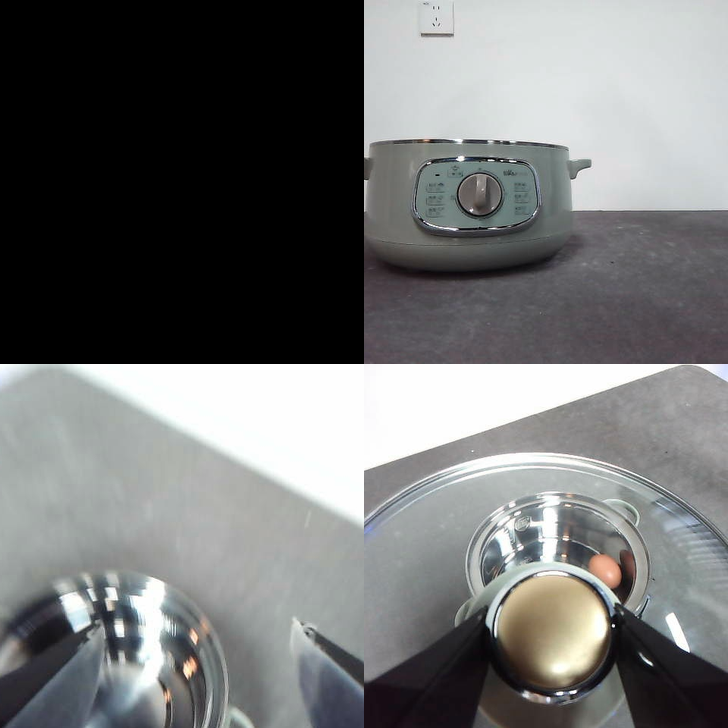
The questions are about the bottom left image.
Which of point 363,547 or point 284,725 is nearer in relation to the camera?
point 284,725

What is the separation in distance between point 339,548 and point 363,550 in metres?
0.037

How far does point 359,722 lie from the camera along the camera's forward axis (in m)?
0.089

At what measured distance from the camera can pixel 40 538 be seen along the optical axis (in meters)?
0.640

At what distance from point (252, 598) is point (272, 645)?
72 mm

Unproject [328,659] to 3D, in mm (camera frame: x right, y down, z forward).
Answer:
(36, 28, 103)

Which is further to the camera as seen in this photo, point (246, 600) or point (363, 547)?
point (363, 547)

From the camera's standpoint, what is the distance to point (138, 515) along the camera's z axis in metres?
0.669

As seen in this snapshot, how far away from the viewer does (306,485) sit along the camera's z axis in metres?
0.704

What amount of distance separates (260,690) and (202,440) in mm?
450

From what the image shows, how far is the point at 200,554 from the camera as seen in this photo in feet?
2.069

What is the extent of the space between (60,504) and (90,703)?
597 mm

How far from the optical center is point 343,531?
2.166 ft

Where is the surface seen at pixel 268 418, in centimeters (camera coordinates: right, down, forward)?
(13.7, -20.1, 66.6)

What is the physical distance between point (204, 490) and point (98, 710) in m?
0.379

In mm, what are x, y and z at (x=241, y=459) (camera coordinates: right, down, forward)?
(104, -151, 744)

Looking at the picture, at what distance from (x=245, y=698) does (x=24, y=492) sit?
45.7cm

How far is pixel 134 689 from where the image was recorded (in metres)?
0.489

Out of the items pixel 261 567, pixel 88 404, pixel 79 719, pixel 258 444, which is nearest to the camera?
pixel 79 719

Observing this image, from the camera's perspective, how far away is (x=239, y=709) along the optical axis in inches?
19.88

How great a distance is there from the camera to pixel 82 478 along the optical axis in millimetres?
710

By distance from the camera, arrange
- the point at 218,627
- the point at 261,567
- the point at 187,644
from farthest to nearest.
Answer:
the point at 261,567 → the point at 218,627 → the point at 187,644

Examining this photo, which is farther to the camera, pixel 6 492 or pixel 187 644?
pixel 6 492
